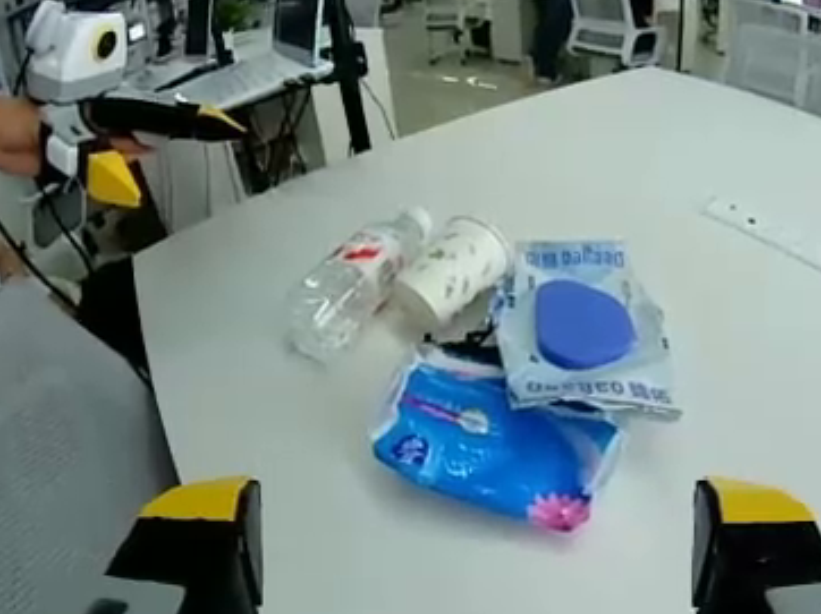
Query: Which side of the image, right or left, is farther from the blue disc?
Result: left
Query: In the camera's image, would moving the blue disc straight to the right head it toward the bottle located at [348, 286]?
Result: no
Query: If the photo were read like a map with north at the top, which of the blue tissue pack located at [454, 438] or the blue disc would be further south?
Result: the blue tissue pack
